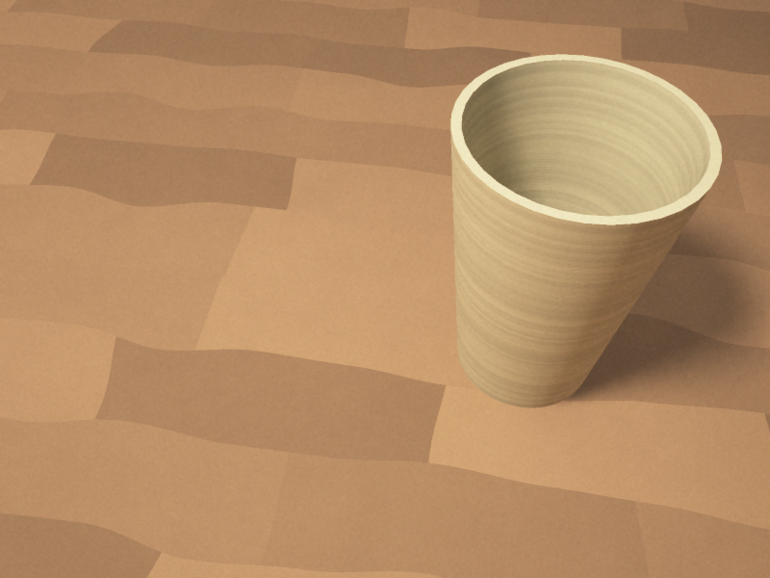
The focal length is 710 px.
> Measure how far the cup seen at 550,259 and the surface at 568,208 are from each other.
About 74 millimeters.
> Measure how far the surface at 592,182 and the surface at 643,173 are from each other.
About 21 millimeters.
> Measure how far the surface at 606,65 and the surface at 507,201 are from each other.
About 70 millimeters.
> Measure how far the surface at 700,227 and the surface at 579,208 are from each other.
About 103 millimeters.
